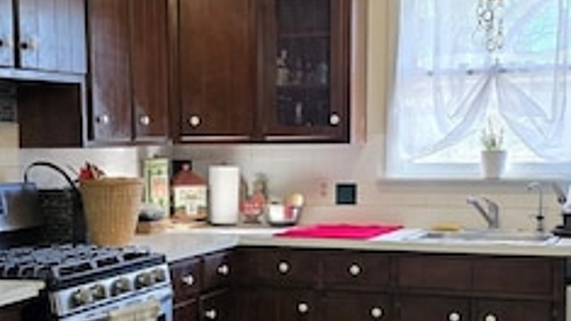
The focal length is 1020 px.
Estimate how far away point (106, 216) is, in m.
4.172
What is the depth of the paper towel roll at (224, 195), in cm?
517.2
